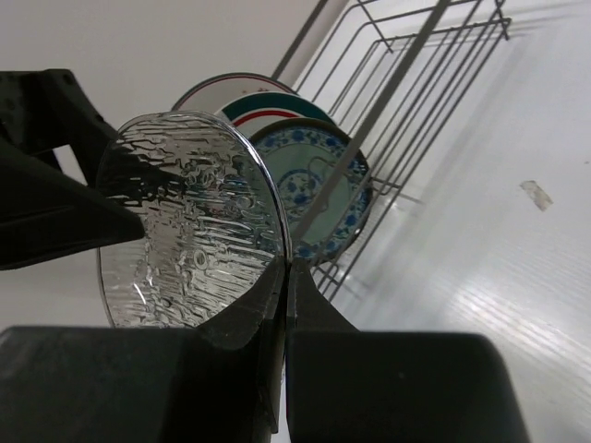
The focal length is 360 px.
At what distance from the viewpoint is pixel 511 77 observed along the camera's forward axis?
0.34m

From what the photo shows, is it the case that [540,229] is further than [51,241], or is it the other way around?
[540,229]

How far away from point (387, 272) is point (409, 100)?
0.22m

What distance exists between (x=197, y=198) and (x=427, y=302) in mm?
210

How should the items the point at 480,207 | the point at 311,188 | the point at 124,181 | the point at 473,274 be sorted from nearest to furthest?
the point at 124,181
the point at 473,274
the point at 480,207
the point at 311,188

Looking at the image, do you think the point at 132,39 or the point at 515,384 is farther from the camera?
the point at 132,39

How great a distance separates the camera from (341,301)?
0.36 metres

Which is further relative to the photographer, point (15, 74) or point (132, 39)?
point (132, 39)

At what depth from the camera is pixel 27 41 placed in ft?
1.77

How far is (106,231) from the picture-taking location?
0.627 ft

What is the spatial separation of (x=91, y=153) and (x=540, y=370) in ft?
1.07

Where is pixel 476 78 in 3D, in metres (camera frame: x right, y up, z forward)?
(0.177, 0.144, 0.369)

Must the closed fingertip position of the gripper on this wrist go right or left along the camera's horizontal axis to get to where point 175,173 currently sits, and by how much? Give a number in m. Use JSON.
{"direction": "left", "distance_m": 0.057}

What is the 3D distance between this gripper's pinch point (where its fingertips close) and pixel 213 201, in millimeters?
50

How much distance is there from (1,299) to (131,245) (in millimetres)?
652

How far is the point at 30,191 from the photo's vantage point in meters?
0.18

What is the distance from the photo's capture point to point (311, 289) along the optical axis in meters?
0.10

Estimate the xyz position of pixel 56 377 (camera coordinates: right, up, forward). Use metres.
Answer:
(-0.021, -0.014, 0.031)

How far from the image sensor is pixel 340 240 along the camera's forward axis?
385mm

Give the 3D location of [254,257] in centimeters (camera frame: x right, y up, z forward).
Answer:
(-2.2, -1.8, 16.4)

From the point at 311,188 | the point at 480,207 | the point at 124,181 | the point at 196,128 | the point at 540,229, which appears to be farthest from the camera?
the point at 311,188

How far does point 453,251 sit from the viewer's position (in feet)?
0.98

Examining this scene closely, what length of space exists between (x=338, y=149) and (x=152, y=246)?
0.758 ft

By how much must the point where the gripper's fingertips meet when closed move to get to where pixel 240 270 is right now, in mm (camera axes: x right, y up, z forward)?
(-23, -5, 19)

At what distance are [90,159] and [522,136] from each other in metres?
0.34

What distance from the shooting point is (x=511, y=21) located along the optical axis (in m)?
0.37

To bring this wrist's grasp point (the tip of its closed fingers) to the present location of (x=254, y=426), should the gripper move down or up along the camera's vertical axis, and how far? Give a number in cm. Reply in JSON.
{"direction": "down", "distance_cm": 2.0}
